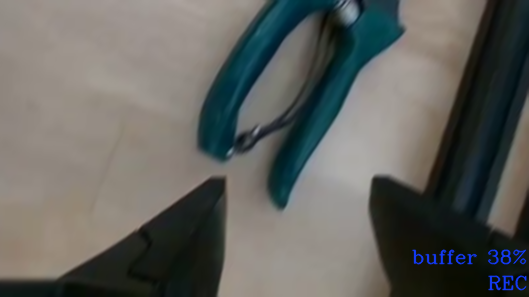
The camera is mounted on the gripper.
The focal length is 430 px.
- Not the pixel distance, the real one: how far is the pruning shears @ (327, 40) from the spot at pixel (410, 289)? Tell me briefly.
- It's about 11.8cm.
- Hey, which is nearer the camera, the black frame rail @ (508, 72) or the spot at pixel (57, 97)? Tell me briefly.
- The spot at pixel (57, 97) sits closer.
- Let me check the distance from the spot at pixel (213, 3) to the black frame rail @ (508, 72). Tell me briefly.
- About 13.4cm.
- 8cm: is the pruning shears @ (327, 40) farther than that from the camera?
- Yes
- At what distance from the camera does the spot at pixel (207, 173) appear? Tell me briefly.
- 17.4cm from the camera.
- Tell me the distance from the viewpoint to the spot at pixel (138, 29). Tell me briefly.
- Approximately 16.3cm.
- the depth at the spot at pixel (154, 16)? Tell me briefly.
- I'd estimate 16.5cm.
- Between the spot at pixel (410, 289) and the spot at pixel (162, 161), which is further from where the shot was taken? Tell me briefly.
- I'd go with the spot at pixel (162, 161).
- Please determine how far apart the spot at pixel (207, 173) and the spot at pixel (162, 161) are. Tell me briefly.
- It comes to 1.9cm.
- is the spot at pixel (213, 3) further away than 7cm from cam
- Yes
